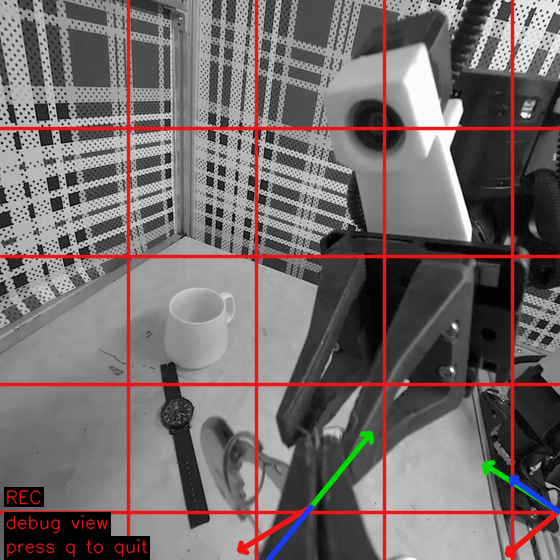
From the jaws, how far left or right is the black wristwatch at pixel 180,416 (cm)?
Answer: The lateral offset of the black wristwatch at pixel 180,416 from the gripper fingertips is 18 cm left.
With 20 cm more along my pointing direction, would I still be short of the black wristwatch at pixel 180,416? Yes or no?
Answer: Yes.
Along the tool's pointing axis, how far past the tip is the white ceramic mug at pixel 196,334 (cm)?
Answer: The approach depth from the fingertips to the white ceramic mug at pixel 196,334 is about 31 cm.
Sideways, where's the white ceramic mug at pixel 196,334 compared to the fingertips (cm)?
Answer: The left/right gap between the gripper fingers and the white ceramic mug at pixel 196,334 measures 17 cm left.
